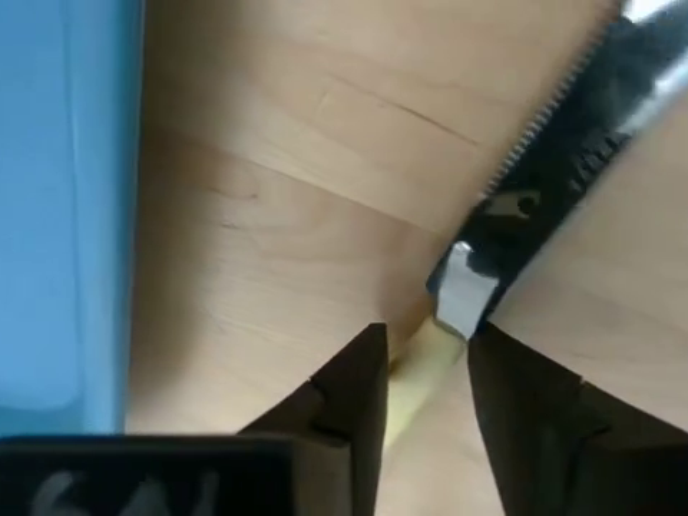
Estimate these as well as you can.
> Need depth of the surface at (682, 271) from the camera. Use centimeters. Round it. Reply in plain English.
From the viewpoint of this photo, the surface at (682, 271) is 7 centimeters away.
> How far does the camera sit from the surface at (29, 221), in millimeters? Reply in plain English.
The surface at (29, 221) sits 109 millimeters from the camera.
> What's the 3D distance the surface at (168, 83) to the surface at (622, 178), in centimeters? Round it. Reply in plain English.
The Euclidean distance from the surface at (168, 83) to the surface at (622, 178) measures 8 centimeters.
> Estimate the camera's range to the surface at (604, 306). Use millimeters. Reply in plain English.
In this image, the depth of the surface at (604, 306) is roughly 78 millimeters.
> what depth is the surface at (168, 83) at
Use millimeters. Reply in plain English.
The surface at (168, 83) has a depth from the camera of 83 millimeters.
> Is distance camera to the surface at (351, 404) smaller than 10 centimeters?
yep
